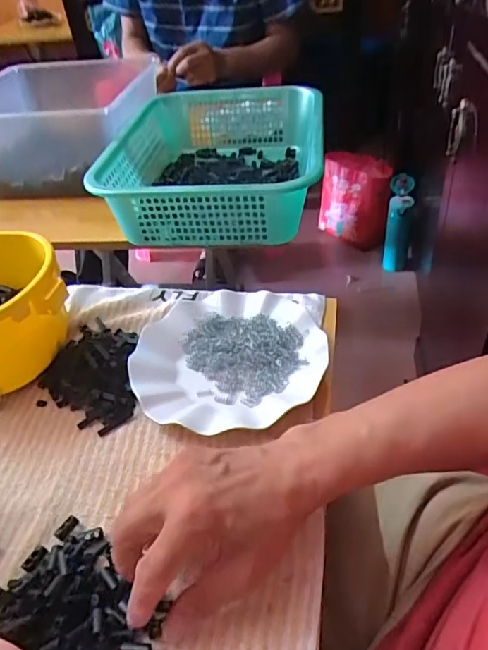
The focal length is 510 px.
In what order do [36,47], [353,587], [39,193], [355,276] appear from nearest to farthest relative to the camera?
1. [353,587]
2. [39,193]
3. [355,276]
4. [36,47]

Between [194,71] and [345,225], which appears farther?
[345,225]

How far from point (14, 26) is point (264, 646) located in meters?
2.775

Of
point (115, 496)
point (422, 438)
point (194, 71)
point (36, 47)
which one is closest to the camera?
point (422, 438)

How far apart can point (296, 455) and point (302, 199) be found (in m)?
0.353

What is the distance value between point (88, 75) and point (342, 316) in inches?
33.63

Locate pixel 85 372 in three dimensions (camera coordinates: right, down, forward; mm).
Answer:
(-150, 45, 482)

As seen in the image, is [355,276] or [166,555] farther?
[355,276]

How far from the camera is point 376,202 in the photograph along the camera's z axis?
4.884ft

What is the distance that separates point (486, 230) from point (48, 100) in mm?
1183

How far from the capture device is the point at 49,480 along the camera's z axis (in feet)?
1.366

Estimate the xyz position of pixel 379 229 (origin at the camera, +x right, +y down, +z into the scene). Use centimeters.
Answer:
(41.1, -29.1, 154.8)

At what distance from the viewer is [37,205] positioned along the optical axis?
2.725ft

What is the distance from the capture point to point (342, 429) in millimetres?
349

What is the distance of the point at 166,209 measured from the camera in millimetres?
632

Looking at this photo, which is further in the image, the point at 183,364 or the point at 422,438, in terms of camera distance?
the point at 183,364

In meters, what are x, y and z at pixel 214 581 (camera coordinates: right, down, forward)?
(-0.018, 0.156, 0.309)

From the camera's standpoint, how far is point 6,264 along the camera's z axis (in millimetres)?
562

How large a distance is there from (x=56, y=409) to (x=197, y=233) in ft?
0.970

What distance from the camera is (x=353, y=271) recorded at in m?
1.454

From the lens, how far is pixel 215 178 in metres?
0.802

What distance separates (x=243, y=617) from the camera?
0.331m

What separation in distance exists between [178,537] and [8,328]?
250 millimetres
